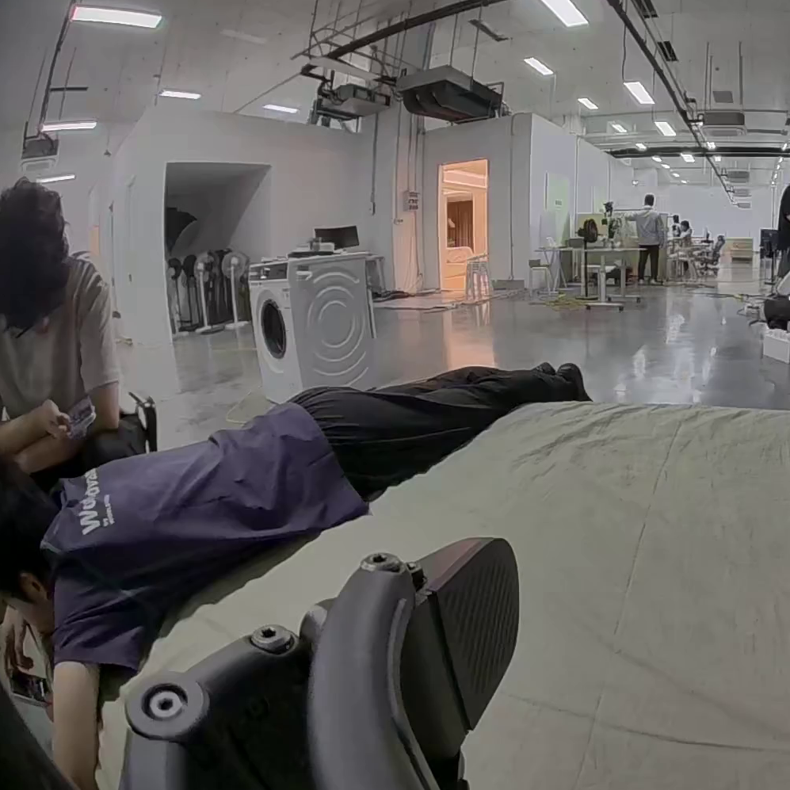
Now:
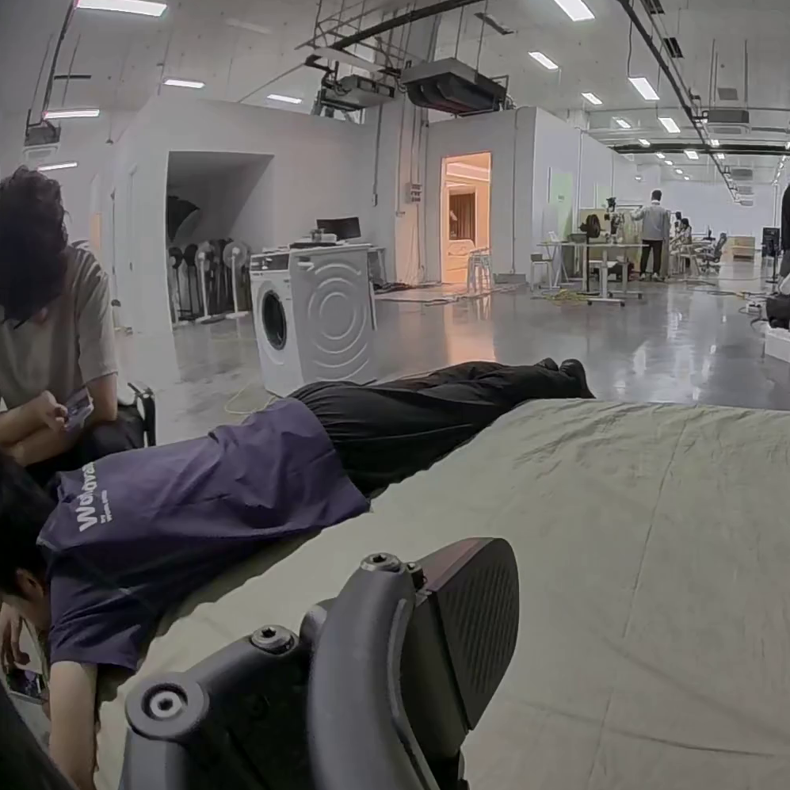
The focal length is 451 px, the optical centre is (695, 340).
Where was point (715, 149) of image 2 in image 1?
[711, 152]
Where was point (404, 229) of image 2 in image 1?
[402, 237]
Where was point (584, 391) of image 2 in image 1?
[581, 395]
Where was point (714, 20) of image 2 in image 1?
[707, 23]
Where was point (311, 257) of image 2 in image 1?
[310, 265]
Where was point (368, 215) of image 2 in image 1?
[366, 223]
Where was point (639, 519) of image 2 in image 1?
[634, 518]
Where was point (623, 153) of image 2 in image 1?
[620, 157]
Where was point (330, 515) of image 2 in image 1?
[329, 517]
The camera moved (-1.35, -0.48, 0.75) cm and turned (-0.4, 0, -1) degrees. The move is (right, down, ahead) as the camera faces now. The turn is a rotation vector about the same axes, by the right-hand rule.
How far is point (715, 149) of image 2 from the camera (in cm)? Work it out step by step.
Same point in image 1: (711, 152)
Lens distortion: too large to triangulate
Depth by eye ≈ 696.7 cm
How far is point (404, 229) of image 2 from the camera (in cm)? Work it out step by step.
Same point in image 1: (402, 237)
Lens distortion: too large to triangulate
Depth by eye ≈ 620.5 cm
